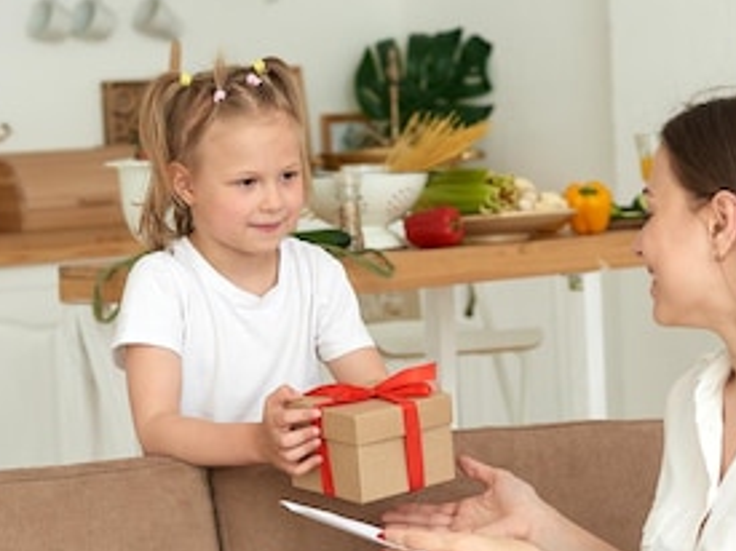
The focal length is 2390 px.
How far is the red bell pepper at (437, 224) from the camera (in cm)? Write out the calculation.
Edge pixels: (403, 227), (464, 227)
True span ~ 10.2 cm
Span in pixels = 464 - 403 = 61 px
Distance from the camera = focal length * true span / span in pixels = 2390 * 10.2 / 61 = 399.6 cm
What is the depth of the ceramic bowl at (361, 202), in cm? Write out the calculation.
Edge pixels: (310, 183), (427, 183)
True span ~ 20.0 cm
Span in pixels = 427 - 310 = 117 px
Distance from the camera = focal length * true span / span in pixels = 2390 * 20.0 / 117 = 408.5 cm
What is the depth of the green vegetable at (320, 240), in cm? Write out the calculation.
Edge pixels: (297, 239), (351, 239)
True span ~ 8.5 cm
Span in pixels = 351 - 297 = 54 px
Distance from the camera = focal length * true span / span in pixels = 2390 * 8.5 / 54 = 376.2 cm
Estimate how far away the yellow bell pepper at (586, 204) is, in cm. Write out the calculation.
Edge pixels: (589, 181), (589, 235)
True span ~ 9.4 cm
Span in pixels = 235 - 181 = 54 px
Distance from the camera = focal length * true span / span in pixels = 2390 * 9.4 / 54 = 416.0 cm
